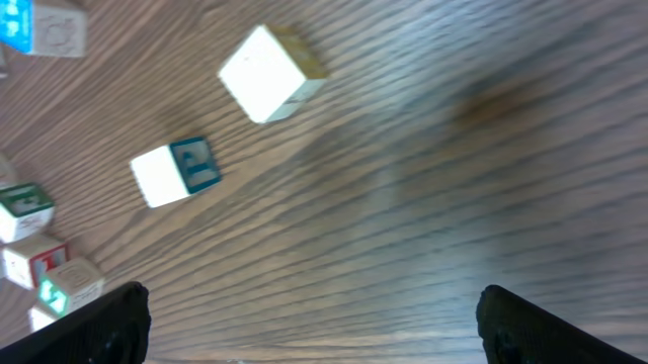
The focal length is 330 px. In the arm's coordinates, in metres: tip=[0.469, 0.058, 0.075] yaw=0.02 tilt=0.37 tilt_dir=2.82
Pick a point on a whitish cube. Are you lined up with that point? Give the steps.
Whitish cube: at (176, 170)
Spot straight below the gripper: (375, 206)
Error right in the image ≈ -0.098 m
Error up in the image ≈ 0.015 m
Image right, in the arm's axes = (cos(yaw), sin(yaw)) = (cos(0.02), sin(0.02)) = (1.000, 0.020)
Image up, in the arm's axes = (-sin(yaw), cos(yaw)) = (-0.020, 1.000)
Move = error right * image right + error up * image up = -0.098 * (1.000, 0.020) + 0.015 * (-0.020, 1.000) = (-0.098, 0.013) m
Target = tip + move = (0.469, 0.058) + (-0.098, 0.013) = (0.371, 0.071) m
Length of the move = sqrt((-0.098)^2 + 0.013^2) = 0.099 m
Lined up (within 0.02 m)? 0.099 >= 0.02, so no
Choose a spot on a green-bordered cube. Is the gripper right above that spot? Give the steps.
Green-bordered cube: at (25, 202)
Spot straight below the gripper: (375, 206)
Error right in the image ≈ -0.272 m
Error up in the image ≈ -0.034 m
Image right, in the arm's axes = (cos(yaw), sin(yaw)) = (cos(0.02), sin(0.02)) = (1.000, 0.020)
Image up, in the arm's axes = (-sin(yaw), cos(yaw)) = (-0.020, 1.000)
Move = error right * image right + error up * image up = -0.272 * (1.000, 0.020) + (-0.034) * (-0.020, 1.000) = (-0.271, -0.039) m
Target = tip + move = (0.469, 0.058) + (-0.271, -0.039) = (0.198, 0.019) m
Length of the move = sqrt((-0.271)^2 + (-0.039)^2) = 0.274 m
Lined up (within 0.02 m)? 0.274 >= 0.02, so no
